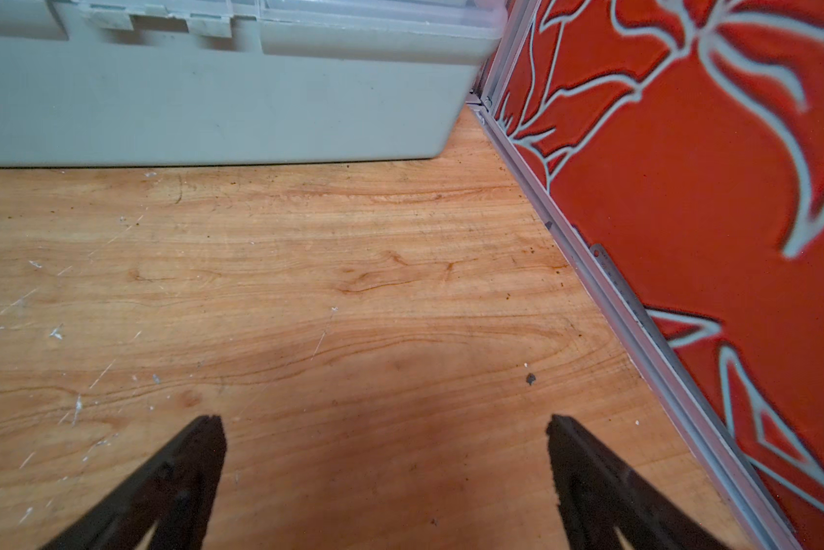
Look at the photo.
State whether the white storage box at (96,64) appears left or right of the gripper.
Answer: Left.
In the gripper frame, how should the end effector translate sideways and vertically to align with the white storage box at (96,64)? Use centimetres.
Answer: Left 16.9 centimetres, then up 9.3 centimetres.
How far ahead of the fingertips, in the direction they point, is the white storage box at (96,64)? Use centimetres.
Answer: About 14.6 centimetres.
